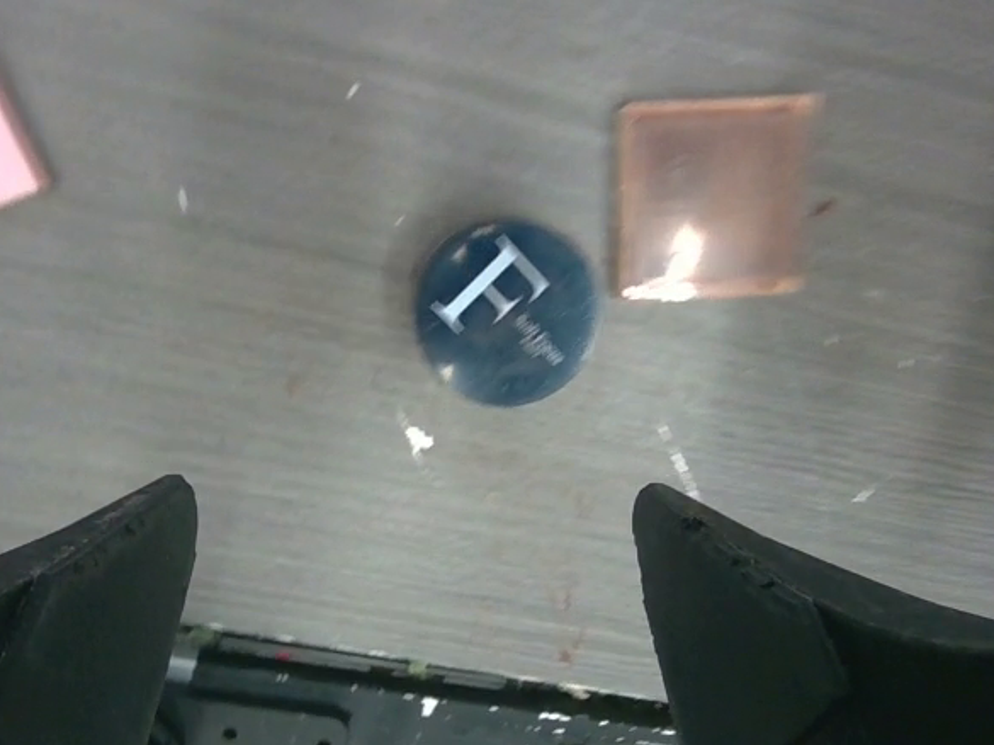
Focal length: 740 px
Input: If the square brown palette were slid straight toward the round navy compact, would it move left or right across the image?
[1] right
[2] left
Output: [2]
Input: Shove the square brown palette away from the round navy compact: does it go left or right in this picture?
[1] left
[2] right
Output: [2]
